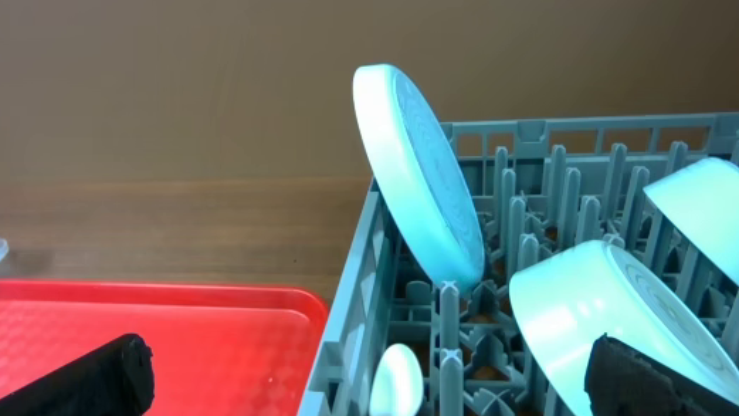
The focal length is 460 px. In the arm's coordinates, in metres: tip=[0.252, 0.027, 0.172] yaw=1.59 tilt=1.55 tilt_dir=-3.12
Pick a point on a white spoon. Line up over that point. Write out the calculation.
White spoon: at (396, 393)
Going straight down, the gripper lands: below the image
Error right in the image ≈ 0.002 m
Error up in the image ≈ 0.112 m
Image right, in the arm's axes = (cos(yaw), sin(yaw)) = (cos(1.59), sin(1.59)) = (-0.019, 1.000)
Image up, in the arm's axes = (-sin(yaw), cos(yaw)) = (-1.000, -0.019)
Move = error right · image right + error up · image up = 0.002 · (-0.019, 1.000) + 0.112 · (-1.000, -0.019) = (-0.112, 0.000) m
Target = tip + move = (0.252, 0.027) + (-0.112, 0.000) = (0.140, 0.027) m
Distance to move = √((-0.112)² + 0.000²) = 0.112 m
Lined up to begin with (within 0.02 m)? 0.112 ≥ 0.02, so no
